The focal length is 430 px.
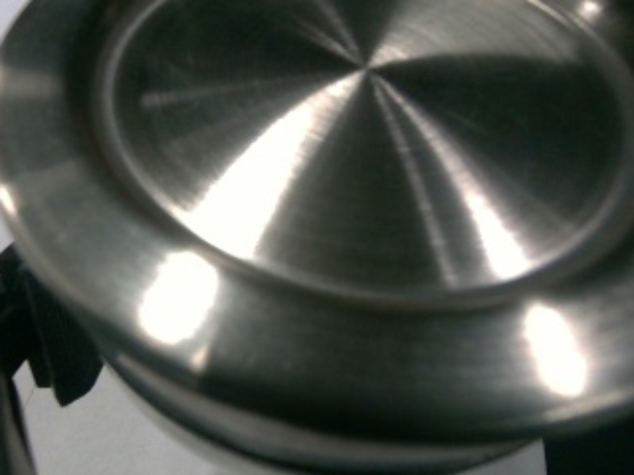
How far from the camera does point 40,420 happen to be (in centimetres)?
15.7

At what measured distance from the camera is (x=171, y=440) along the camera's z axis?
16.0cm

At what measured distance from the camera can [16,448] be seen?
0.054m

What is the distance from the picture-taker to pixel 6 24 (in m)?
0.262

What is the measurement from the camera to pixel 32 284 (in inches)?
2.95
